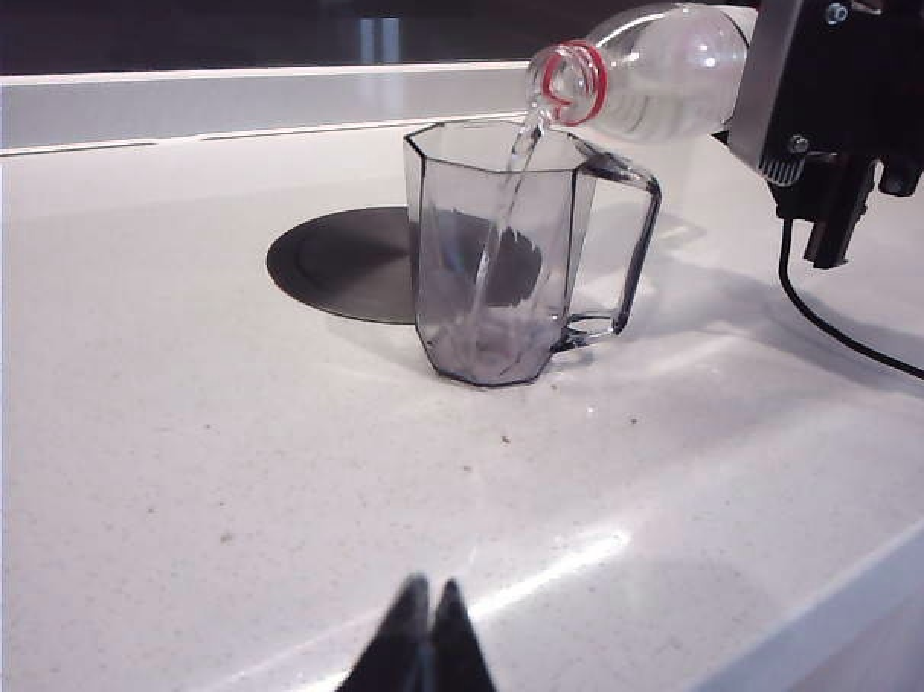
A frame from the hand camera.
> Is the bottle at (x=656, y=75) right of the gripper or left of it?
Right.
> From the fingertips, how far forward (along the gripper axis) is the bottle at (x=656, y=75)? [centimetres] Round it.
Approx. 25 cm.
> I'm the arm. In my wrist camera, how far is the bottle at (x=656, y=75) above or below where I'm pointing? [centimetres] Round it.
3 cm up.
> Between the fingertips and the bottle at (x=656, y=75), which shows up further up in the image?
The bottle at (x=656, y=75).
